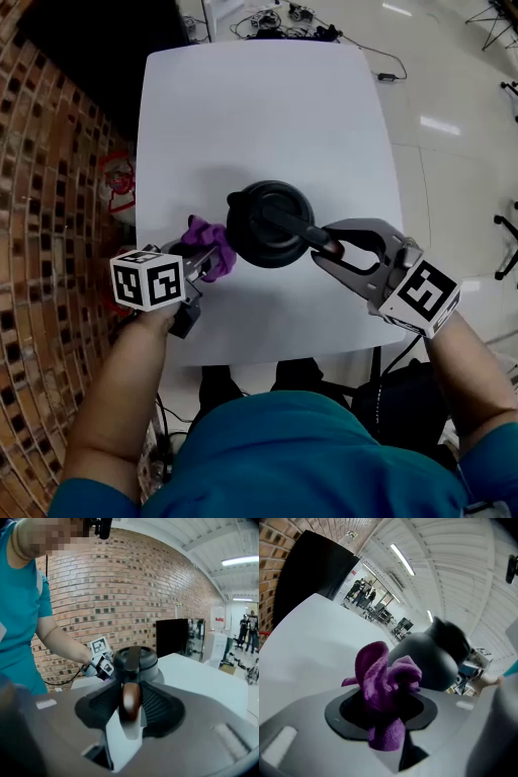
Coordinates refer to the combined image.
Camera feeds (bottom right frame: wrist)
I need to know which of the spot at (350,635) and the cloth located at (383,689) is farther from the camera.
The spot at (350,635)
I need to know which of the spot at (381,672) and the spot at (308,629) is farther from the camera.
The spot at (308,629)
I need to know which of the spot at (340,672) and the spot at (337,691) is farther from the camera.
The spot at (340,672)
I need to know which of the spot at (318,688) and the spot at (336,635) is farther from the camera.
The spot at (336,635)
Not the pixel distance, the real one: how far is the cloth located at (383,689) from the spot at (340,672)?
11.2cm
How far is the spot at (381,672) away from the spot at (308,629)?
21.3cm
